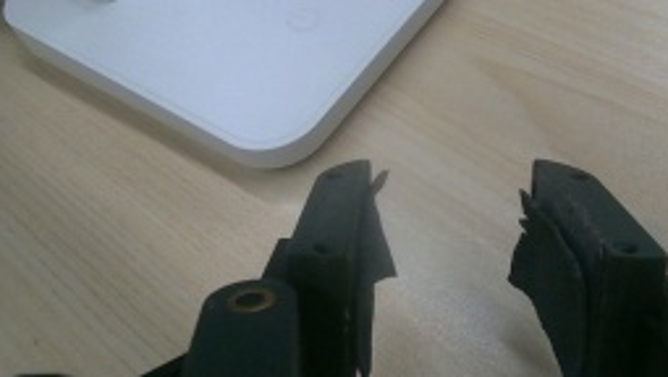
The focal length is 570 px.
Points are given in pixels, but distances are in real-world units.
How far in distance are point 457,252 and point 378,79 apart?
59mm

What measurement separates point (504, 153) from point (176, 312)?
0.088 meters

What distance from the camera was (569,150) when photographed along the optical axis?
5.47 inches

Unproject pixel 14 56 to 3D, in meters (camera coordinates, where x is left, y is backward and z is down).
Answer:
(0.108, -0.205, -0.045)

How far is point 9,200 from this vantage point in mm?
168

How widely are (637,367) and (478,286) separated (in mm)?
59

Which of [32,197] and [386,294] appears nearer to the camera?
[386,294]

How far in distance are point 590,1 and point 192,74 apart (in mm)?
121

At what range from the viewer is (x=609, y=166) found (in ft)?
0.440

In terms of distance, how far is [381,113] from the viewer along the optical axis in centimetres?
15.7

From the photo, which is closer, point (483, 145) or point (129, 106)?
point (483, 145)

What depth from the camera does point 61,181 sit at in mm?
168

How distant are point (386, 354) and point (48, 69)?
0.149 metres

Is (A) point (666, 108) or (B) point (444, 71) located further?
(B) point (444, 71)

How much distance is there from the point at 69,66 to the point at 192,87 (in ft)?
0.150

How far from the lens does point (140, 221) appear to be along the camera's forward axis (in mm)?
155

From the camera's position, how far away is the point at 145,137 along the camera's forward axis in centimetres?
17.1

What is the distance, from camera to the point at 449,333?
0.121m

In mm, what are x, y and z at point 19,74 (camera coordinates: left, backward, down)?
(103, -199, -38)

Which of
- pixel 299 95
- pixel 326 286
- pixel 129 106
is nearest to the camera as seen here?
pixel 326 286

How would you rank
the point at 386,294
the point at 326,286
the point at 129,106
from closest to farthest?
1. the point at 326,286
2. the point at 386,294
3. the point at 129,106

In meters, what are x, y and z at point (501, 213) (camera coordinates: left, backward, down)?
(-0.040, -0.133, 0.006)

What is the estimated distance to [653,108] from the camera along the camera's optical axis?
140mm
